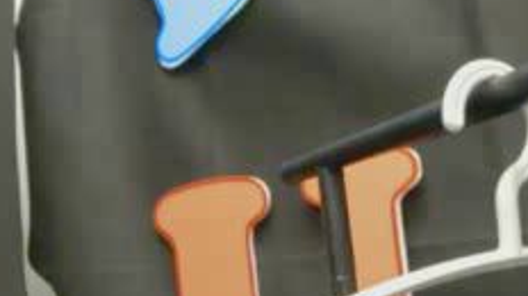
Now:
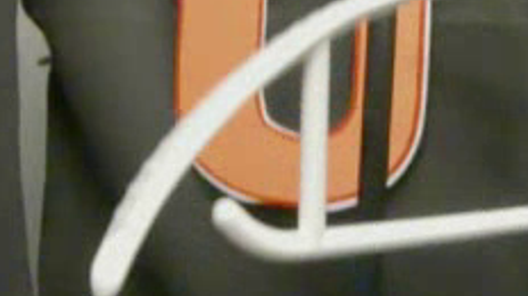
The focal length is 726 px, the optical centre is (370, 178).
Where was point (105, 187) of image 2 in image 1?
out of view
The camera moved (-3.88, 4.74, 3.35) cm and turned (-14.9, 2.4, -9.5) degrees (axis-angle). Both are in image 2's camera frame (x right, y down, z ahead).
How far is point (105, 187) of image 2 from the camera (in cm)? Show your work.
Match in image 1: out of view, so can't triangulate
Estimated depth ~ 72.4 cm
